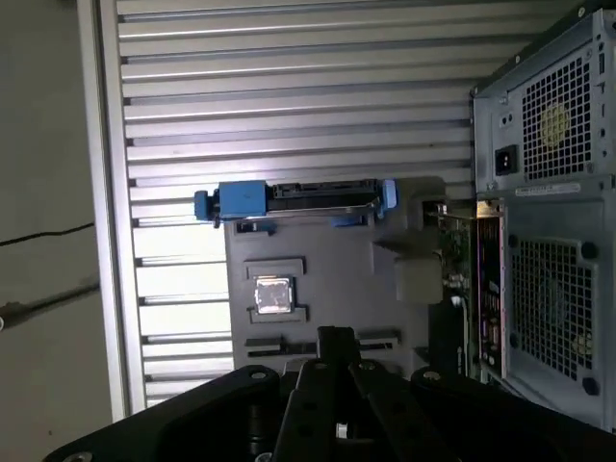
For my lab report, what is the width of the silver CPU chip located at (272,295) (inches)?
~1.4 inches.
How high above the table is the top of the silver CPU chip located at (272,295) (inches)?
~0.8 inches.
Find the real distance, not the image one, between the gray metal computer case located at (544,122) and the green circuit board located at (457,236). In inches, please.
~4.1 inches.
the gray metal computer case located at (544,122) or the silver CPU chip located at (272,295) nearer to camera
The gray metal computer case.
